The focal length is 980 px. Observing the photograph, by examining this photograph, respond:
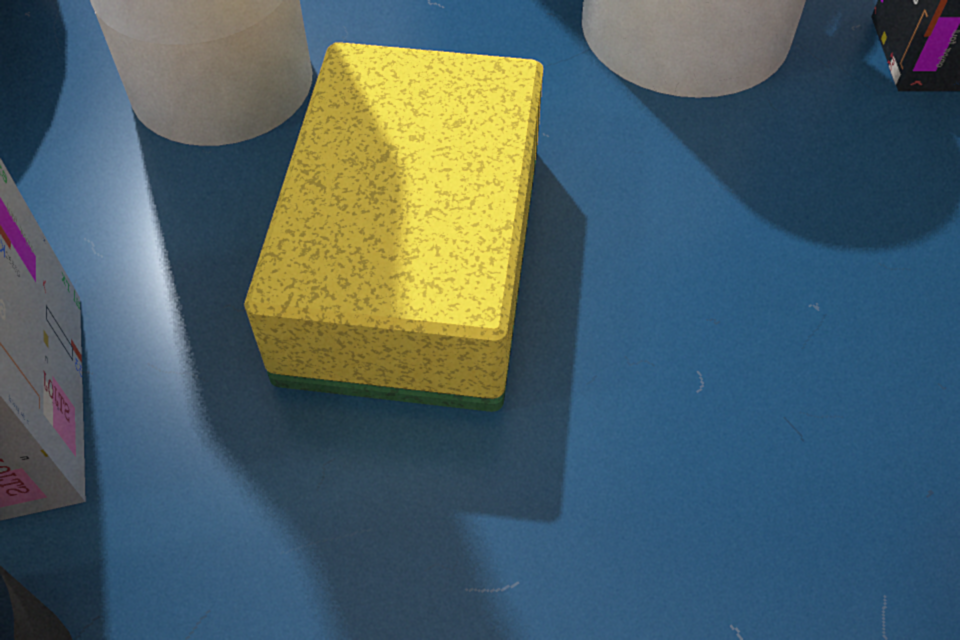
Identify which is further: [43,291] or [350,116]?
[350,116]

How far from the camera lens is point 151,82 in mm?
290

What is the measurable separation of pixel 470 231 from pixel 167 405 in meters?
0.09

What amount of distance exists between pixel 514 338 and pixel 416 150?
0.06 metres

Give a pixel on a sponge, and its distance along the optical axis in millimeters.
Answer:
[402, 229], 242 millimeters

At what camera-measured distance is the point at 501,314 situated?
0.748 feet

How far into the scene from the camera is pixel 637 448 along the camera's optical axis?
0.25m

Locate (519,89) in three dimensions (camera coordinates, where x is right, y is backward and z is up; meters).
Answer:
(0.011, -0.270, 0.063)

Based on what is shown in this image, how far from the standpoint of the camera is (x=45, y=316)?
0.24 meters

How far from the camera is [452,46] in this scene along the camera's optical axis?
335 millimetres

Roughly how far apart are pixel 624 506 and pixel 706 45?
0.490 feet

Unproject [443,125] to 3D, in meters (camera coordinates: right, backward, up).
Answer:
(-0.010, -0.262, 0.052)

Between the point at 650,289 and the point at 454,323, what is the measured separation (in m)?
0.07

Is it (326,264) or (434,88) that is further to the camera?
(434,88)

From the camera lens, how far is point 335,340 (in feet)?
0.77

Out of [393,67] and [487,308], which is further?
[393,67]

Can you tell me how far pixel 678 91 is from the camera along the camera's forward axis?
1.051 feet

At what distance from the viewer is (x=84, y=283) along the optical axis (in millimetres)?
278
